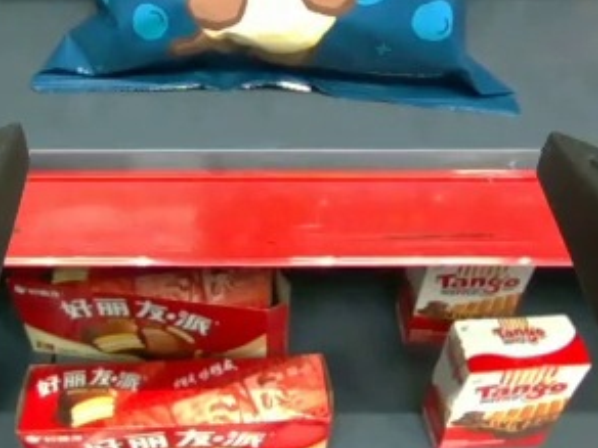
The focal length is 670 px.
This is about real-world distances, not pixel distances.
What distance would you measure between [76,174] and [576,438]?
564 millimetres

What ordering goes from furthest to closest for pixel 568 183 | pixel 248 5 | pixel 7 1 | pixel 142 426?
pixel 142 426 > pixel 7 1 > pixel 248 5 > pixel 568 183

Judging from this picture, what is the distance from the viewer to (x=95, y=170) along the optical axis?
274 mm

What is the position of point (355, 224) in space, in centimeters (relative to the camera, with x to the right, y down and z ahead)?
(2.3, -0.1, 28.2)

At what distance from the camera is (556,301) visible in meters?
0.718

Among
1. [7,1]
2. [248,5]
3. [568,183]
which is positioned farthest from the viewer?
[7,1]

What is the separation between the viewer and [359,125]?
0.957 ft

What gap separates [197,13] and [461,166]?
124mm

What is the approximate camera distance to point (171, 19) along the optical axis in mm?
266

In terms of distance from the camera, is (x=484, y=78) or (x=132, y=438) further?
(x=132, y=438)

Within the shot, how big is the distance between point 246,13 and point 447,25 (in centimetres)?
8.6

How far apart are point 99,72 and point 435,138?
14.8cm

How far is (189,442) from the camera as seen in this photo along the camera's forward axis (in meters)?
0.550

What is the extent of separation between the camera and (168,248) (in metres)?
0.279

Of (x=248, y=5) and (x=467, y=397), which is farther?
(x=467, y=397)

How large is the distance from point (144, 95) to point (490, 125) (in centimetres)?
15.1

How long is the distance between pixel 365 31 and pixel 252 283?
0.338 metres

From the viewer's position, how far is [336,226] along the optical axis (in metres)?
0.282

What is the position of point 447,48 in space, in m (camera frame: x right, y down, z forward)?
(0.064, -0.077, 0.294)

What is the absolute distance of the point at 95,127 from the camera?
28.1 centimetres

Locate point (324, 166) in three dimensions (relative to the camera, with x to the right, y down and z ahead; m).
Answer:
(0.010, -0.025, 0.282)

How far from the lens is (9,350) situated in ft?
2.194
